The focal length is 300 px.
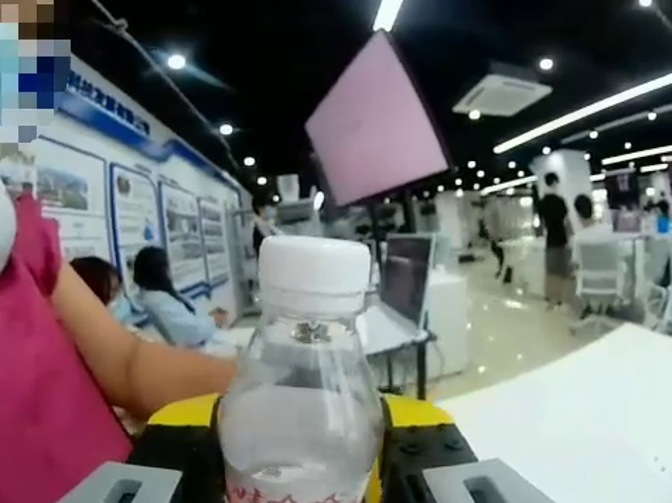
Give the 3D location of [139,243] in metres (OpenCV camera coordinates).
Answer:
(-1.479, -0.079, 1.932)

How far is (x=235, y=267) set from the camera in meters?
4.65

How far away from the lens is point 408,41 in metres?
2.19

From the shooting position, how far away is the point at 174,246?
2.59 meters

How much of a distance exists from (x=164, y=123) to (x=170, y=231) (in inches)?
45.83

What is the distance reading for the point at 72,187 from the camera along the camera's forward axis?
116.9 centimetres

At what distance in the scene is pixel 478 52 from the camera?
224.8cm

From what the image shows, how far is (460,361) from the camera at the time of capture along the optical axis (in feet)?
6.88

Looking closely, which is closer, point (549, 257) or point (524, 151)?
point (549, 257)

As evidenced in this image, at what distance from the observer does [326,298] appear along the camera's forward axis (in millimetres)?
82

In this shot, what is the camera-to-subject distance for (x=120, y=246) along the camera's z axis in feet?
5.48

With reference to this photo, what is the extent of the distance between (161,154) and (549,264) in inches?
175.49

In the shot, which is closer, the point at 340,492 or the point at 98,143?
the point at 340,492

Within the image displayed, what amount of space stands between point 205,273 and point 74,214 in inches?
87.96

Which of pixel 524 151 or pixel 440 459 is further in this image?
pixel 524 151

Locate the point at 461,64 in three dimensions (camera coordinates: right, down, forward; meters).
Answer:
(1.370, -1.952, 2.503)

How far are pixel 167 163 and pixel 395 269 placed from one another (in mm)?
2655

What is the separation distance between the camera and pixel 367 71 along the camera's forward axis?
0.63 m

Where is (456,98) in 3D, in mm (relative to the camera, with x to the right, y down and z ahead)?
(1408, -1741, 2917)

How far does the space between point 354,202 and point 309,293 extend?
35.58 inches

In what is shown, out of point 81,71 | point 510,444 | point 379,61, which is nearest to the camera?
point 510,444

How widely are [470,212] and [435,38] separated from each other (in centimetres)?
361.8

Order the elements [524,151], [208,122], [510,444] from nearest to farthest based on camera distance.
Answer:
[510,444] → [208,122] → [524,151]
